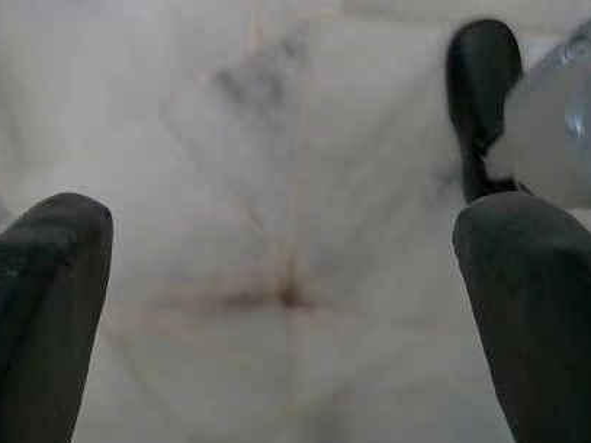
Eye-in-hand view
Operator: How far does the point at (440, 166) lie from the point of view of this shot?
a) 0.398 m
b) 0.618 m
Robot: b) 0.618 m
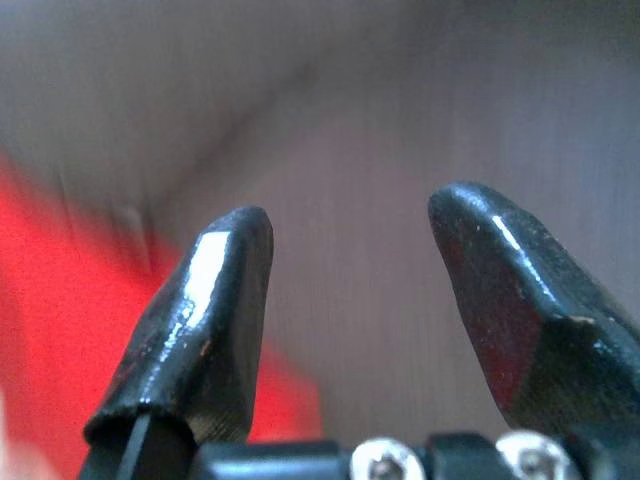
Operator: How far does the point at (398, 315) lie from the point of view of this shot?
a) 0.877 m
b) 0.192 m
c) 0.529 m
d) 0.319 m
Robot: d) 0.319 m
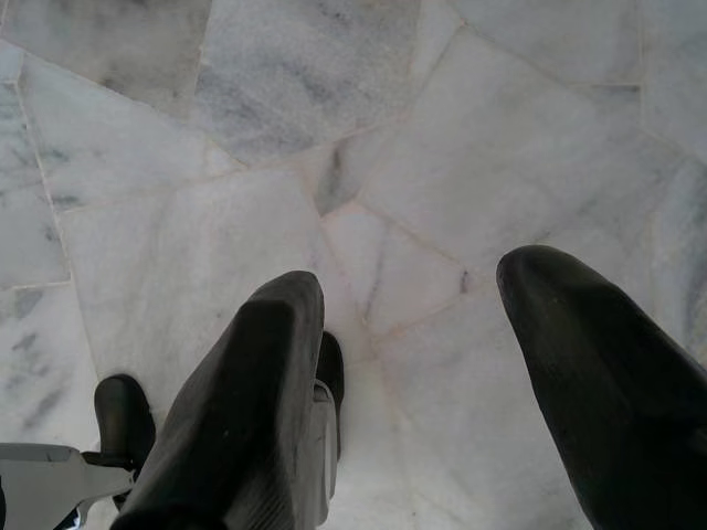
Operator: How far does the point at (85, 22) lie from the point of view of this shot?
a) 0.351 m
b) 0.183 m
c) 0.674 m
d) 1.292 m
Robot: c) 0.674 m
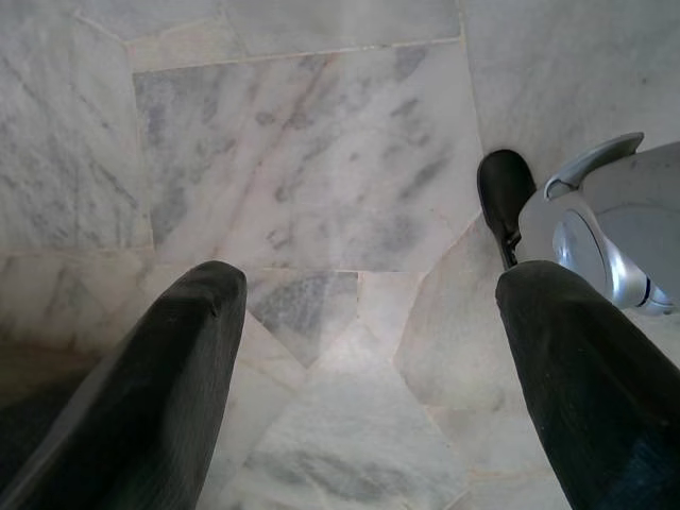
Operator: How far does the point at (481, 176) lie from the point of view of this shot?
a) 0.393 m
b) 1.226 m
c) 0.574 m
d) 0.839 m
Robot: c) 0.574 m
